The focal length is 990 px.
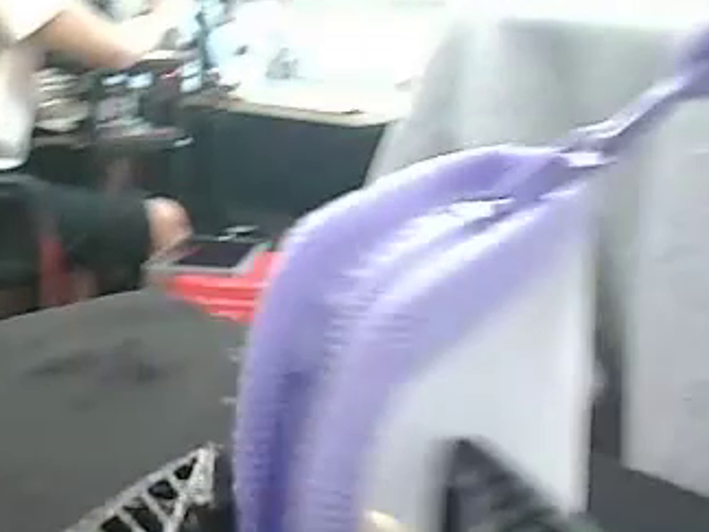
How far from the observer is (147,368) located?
0.614 m

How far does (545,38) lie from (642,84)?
7.3 centimetres

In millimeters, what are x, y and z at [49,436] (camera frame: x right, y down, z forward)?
(-164, 92, 525)

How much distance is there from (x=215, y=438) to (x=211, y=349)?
0.413 feet

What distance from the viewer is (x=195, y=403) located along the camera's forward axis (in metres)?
0.573

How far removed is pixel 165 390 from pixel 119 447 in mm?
74

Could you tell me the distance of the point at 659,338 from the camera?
1.864ft

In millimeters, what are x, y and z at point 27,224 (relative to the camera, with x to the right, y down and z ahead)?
(-616, -78, 1848)

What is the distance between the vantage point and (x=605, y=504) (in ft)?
1.588

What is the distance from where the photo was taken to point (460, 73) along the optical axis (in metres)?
0.662

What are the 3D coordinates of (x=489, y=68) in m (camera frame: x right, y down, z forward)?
(0.086, -0.126, 0.647)

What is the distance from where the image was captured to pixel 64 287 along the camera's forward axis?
191.0 centimetres

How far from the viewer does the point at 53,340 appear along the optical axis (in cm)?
65.2

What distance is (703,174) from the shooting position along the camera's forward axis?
0.556m

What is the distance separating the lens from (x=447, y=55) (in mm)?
667
